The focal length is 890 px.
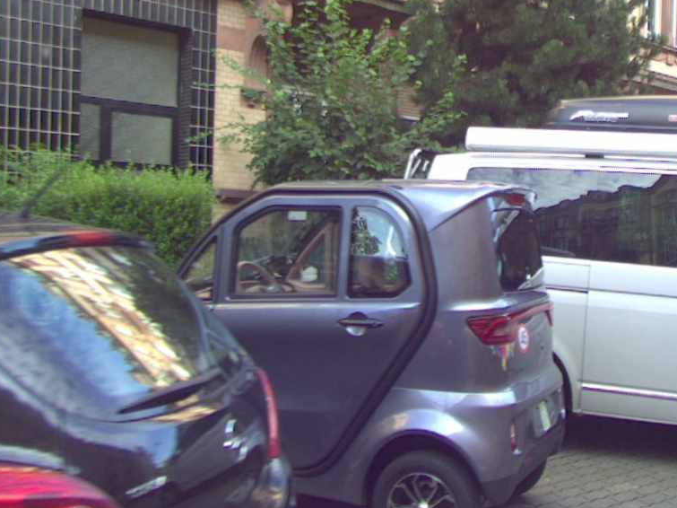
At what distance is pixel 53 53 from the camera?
434 inches

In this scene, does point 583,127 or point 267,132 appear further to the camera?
point 267,132

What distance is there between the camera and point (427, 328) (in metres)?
3.88

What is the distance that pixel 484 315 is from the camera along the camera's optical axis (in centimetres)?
379

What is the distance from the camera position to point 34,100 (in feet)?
35.8

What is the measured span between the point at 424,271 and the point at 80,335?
1.73 meters

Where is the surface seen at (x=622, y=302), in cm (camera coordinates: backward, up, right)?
(-553, -30, 181)

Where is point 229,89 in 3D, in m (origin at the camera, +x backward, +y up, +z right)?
(-12.52, 2.20, -1.49)

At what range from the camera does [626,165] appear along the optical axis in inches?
222

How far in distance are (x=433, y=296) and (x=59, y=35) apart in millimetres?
8556

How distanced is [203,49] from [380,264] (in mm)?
8516

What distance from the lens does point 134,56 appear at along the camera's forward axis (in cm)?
1195

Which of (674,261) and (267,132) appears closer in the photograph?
(674,261)

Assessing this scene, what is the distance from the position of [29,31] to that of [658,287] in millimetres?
8262

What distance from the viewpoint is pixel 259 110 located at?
42.0 feet

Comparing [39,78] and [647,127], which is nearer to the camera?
[647,127]

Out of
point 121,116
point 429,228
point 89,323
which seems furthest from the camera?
point 121,116

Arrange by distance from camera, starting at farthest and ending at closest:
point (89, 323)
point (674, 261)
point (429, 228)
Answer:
point (674, 261), point (429, 228), point (89, 323)

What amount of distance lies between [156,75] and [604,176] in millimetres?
7910

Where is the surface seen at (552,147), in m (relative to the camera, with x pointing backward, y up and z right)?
(-5.85, 0.68, 1.44)

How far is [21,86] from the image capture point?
1085cm

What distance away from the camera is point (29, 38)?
10.8 m

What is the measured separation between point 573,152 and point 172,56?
7.78m
